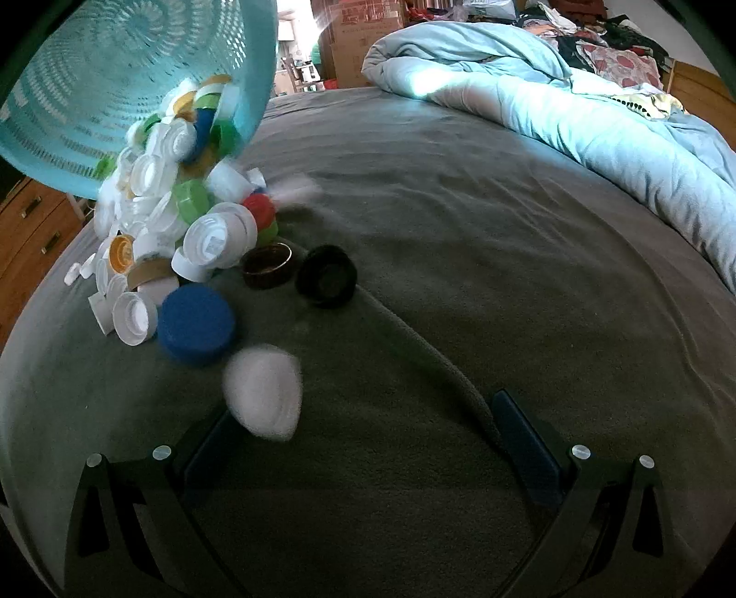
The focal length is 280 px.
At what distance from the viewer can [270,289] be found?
0.485 feet

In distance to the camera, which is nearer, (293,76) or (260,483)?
(260,483)

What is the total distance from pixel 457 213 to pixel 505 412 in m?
0.146

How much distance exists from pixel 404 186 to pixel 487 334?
0.155 meters

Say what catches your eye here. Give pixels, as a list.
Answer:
- tilted teal basket (115,60)

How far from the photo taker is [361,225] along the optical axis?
0.184m

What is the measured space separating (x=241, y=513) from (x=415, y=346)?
3.86 inches

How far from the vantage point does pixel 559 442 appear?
6.4cm

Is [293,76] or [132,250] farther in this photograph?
[293,76]

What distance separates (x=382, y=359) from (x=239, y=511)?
0.085 meters

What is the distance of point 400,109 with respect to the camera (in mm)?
465

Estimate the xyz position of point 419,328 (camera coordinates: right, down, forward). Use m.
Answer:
(0.023, 0.008, 0.125)

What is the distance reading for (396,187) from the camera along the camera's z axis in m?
0.219

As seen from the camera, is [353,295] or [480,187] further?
[480,187]

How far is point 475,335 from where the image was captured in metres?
0.120

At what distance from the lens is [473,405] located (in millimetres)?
97

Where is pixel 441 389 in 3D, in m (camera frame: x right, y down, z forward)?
(0.028, 0.031, 0.103)

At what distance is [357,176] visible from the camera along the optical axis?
24.2 cm
